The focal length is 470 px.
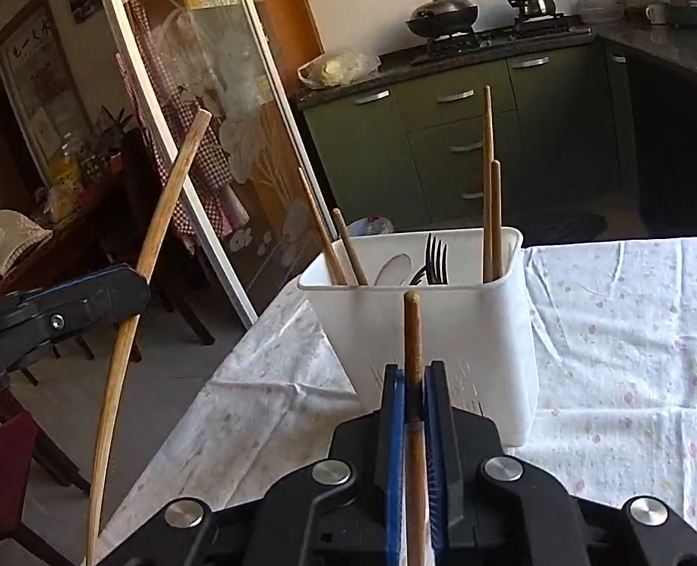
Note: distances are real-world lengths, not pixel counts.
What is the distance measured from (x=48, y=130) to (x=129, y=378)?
2.352 meters

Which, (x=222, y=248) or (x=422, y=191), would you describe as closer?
(x=222, y=248)

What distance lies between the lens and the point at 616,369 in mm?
343

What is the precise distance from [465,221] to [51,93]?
315.3 centimetres

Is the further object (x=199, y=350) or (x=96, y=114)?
(x=96, y=114)

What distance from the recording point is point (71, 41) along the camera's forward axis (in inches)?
98.42

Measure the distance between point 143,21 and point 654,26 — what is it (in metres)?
1.824

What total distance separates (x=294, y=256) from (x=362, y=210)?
1.636 ft

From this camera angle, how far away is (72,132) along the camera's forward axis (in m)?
2.960

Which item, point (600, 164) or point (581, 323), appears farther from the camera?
point (600, 164)

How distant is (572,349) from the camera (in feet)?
1.249

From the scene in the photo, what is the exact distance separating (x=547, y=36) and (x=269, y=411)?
1772 millimetres

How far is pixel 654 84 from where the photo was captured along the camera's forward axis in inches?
41.02

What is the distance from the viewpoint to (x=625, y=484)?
25.8cm

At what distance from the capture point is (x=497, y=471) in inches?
3.05

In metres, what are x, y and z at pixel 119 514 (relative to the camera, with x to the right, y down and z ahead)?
(-0.240, 0.234, 0.395)

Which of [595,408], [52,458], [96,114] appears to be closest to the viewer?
[595,408]

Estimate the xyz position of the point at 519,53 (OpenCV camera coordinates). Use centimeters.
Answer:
(64.1, -89.0, 156.3)

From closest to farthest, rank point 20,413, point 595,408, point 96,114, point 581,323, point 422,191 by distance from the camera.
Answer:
point 595,408, point 581,323, point 20,413, point 422,191, point 96,114

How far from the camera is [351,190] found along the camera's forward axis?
6.801 ft

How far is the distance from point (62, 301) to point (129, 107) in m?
3.051

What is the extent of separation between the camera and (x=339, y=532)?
0.072 metres

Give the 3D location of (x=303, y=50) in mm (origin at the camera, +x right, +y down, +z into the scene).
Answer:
(-240, -1103, 2040)
